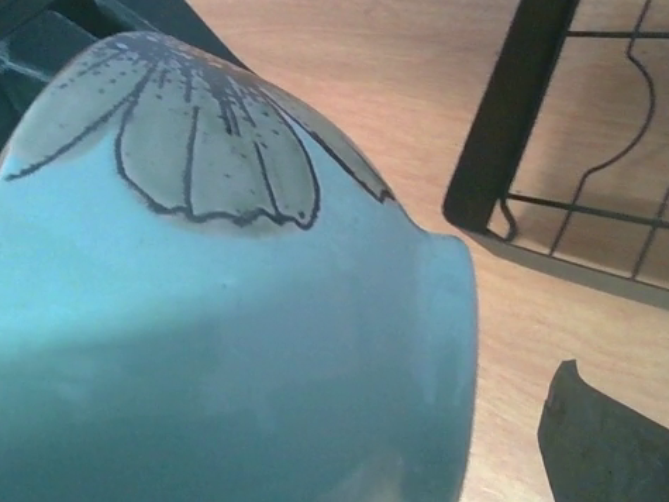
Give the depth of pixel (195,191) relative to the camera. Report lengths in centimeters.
approximately 7.0 cm

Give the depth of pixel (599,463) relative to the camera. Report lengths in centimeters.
approximately 8.2 cm

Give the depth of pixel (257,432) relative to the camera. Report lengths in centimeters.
approximately 6.9 cm

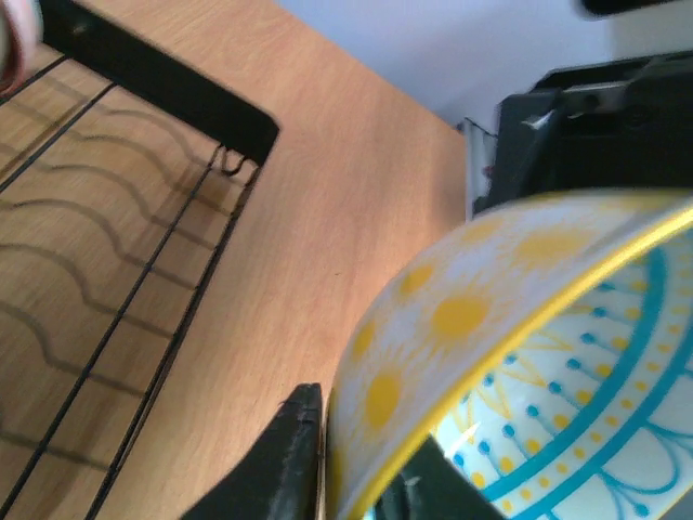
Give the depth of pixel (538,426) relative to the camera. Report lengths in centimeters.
approximately 13.5 cm

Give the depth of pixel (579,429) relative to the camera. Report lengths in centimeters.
approximately 13.0 cm

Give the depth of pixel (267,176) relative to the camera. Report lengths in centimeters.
approximately 39.1 cm

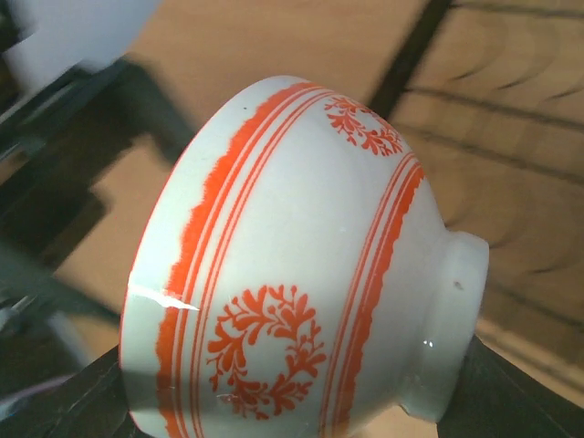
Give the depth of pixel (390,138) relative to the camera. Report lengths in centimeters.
approximately 8.5 cm

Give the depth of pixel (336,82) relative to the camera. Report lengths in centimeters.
approximately 37.3 cm

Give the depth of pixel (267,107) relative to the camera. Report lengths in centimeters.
approximately 7.8 cm

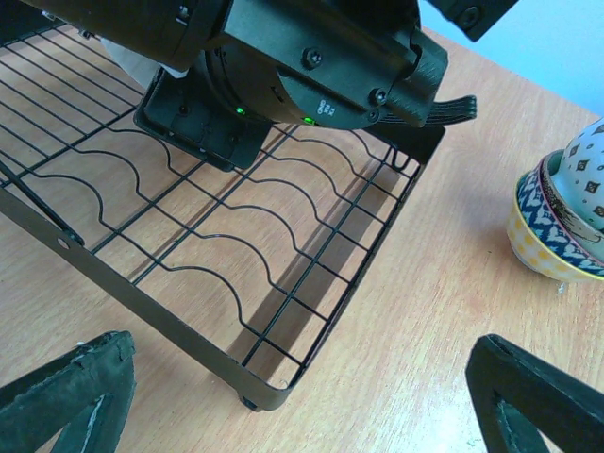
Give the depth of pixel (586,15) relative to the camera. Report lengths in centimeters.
approximately 53.8 cm

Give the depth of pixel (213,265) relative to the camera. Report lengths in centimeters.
approximately 28.8 cm

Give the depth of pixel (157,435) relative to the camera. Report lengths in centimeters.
approximately 21.7 cm

